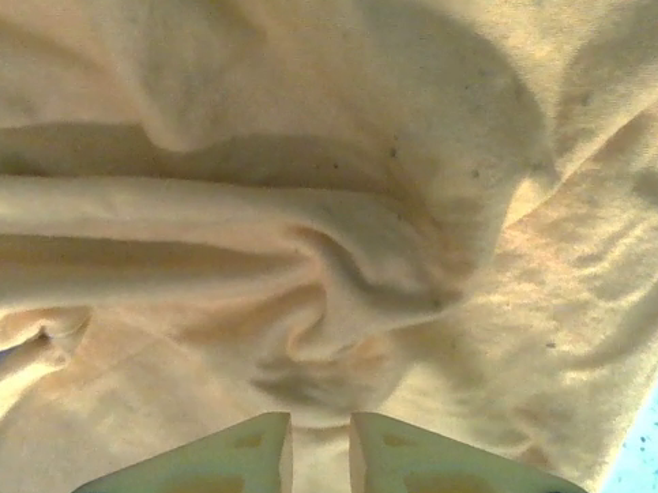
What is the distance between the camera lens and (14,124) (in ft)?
0.508

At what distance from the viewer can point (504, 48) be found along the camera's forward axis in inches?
5.42

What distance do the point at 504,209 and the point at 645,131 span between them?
0.174 feet

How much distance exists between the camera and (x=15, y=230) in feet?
0.508

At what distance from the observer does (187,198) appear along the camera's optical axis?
143 millimetres

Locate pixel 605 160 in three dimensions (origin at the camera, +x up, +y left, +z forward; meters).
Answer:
(0.026, -0.082, 0.160)

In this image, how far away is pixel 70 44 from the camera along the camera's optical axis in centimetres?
15.1

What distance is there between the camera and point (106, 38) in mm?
145

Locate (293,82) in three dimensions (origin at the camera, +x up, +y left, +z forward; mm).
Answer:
(48, 10, 155)

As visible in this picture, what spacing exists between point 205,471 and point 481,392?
12.2 centimetres

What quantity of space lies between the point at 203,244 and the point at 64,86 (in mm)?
62

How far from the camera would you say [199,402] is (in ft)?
0.565

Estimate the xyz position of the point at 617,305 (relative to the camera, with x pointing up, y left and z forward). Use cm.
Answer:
(-1.9, -9.0, 16.9)

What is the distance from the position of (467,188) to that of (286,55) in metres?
0.064

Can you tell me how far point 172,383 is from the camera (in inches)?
6.73

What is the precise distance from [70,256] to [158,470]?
4.07 inches

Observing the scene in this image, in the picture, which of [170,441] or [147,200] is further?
[170,441]

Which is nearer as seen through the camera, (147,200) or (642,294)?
(147,200)

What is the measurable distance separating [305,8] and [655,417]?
0.168 m

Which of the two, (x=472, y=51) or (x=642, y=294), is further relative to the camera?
(x=642, y=294)

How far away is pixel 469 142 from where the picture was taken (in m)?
0.141
